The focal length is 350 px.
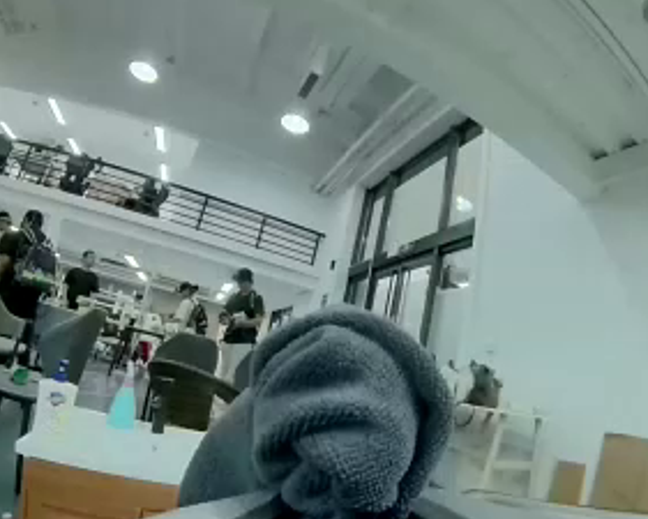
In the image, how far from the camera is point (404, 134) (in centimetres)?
510.2

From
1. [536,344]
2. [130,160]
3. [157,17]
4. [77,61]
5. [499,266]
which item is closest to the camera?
[536,344]

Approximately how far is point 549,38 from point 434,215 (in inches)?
125.28

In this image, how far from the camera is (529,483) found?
1.707 meters

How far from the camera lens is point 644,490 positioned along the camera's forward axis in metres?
1.243

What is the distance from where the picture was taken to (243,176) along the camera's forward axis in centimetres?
669.1

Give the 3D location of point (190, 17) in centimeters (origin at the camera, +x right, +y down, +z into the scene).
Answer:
(-178.6, -328.1, 420.3)

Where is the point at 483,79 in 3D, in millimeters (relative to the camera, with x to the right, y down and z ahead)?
(880, -1052, 1813)

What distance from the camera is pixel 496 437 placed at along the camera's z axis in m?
1.681

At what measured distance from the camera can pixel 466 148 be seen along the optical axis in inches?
175.54

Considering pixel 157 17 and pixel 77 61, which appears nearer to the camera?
pixel 157 17

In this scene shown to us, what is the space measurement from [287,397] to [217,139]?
22.123 ft

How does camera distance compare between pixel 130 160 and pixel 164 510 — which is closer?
pixel 164 510

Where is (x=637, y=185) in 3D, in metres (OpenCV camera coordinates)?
(2.188, -0.611, 1.955)

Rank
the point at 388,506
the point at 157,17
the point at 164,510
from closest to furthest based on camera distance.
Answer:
the point at 388,506, the point at 164,510, the point at 157,17

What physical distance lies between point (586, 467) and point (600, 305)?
3.598 ft

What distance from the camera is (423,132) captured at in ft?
16.175

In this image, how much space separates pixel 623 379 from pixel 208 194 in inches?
256.42

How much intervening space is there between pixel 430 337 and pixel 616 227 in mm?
2377

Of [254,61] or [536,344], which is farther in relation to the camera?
[254,61]

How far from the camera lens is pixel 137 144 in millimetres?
5909

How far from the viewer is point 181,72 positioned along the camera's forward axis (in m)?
5.225

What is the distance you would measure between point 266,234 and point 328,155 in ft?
6.404
